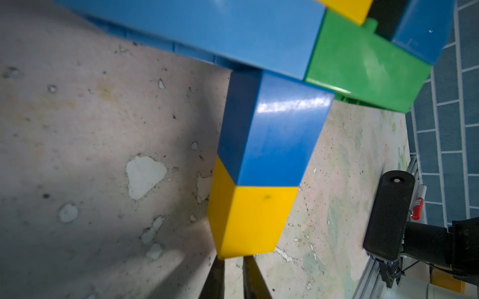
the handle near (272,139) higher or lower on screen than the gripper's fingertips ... higher
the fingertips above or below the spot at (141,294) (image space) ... above
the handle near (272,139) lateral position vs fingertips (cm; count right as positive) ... 1.4
